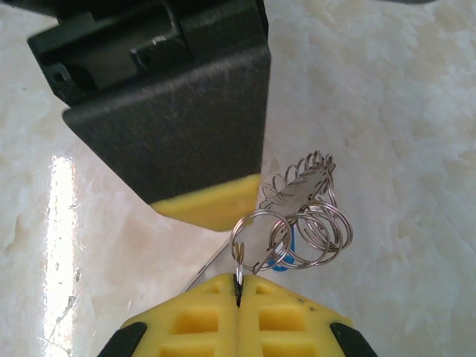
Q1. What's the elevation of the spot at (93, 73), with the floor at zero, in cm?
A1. approx. 15.2 centimetres

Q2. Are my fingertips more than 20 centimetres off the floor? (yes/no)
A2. no

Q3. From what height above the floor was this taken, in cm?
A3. approx. 22.3 centimetres

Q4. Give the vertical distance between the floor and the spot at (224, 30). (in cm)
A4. approx. 16.7 centimetres

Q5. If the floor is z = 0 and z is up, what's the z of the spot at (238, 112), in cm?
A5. approx. 15.8 centimetres

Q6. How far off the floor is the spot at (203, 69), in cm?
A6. approx. 16.3 centimetres

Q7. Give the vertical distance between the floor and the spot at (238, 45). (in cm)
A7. approx. 16.5 centimetres

